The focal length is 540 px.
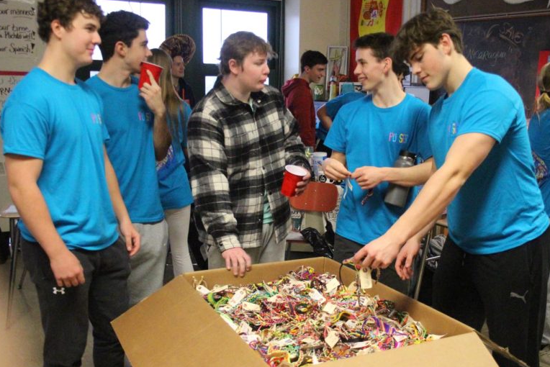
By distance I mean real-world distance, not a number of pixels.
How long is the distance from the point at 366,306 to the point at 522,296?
0.48 metres

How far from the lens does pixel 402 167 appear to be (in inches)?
75.7

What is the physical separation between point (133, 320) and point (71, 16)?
93cm

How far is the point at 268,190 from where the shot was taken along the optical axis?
204cm

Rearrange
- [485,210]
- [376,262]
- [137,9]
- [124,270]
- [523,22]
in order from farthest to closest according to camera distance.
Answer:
1. [137,9]
2. [523,22]
3. [124,270]
4. [485,210]
5. [376,262]

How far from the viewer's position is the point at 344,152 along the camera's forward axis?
2.19 metres

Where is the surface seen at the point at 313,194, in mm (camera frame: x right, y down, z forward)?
(204, 59, 2863)

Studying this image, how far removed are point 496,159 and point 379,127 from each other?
0.57 m

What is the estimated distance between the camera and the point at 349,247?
2.07 metres

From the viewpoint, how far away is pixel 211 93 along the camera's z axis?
200 cm

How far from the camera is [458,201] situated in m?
1.66

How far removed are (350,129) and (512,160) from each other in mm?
714

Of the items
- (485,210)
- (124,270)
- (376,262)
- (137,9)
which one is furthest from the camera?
(137,9)

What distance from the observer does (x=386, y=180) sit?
1.86 m

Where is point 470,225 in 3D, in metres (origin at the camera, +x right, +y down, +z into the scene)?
(0.59, 0.13, 1.62)

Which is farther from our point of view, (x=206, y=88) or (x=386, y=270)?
(x=206, y=88)

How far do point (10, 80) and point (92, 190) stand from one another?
3214mm

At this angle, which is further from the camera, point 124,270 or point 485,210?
point 124,270

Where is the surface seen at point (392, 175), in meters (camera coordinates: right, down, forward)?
(0.41, -0.03, 1.86)

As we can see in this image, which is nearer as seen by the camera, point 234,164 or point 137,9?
point 234,164

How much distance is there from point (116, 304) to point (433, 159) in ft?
3.97

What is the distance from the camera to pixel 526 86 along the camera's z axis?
443 cm

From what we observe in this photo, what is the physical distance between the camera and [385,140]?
2020 mm
